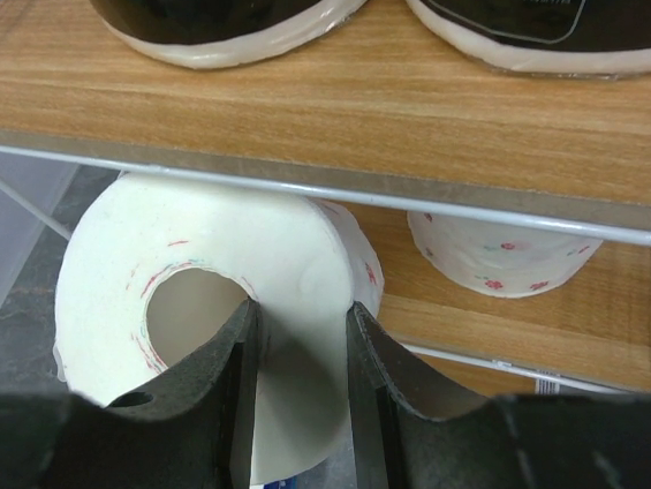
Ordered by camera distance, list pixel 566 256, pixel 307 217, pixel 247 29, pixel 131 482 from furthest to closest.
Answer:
pixel 566 256 → pixel 307 217 → pixel 247 29 → pixel 131 482

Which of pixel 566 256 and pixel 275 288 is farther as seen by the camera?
pixel 566 256

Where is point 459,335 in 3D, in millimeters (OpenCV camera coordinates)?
(73, 50, 249)

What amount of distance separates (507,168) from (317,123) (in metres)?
0.05

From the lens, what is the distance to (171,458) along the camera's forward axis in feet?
0.16

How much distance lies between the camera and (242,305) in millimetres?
137

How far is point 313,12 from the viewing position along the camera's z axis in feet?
0.40

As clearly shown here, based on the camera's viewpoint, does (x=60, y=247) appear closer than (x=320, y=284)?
No

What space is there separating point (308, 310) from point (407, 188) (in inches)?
2.07

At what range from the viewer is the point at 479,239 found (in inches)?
8.14

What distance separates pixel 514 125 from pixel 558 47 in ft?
0.06

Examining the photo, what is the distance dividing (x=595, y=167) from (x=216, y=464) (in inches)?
3.76

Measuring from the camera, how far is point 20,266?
636 millimetres

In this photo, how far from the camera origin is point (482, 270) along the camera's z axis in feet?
0.77

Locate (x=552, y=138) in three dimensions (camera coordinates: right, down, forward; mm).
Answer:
(52, -24, 104)

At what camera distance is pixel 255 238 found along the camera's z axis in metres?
0.14

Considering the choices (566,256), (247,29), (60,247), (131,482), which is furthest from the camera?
(60,247)

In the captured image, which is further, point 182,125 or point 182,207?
point 182,207

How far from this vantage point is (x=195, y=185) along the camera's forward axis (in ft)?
0.47

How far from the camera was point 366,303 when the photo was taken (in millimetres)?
150

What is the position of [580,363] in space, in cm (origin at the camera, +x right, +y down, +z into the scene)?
(13.0, 6.1, 23.2)

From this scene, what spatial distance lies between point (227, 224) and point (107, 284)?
0.155 feet

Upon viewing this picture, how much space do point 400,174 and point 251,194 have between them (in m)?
0.05
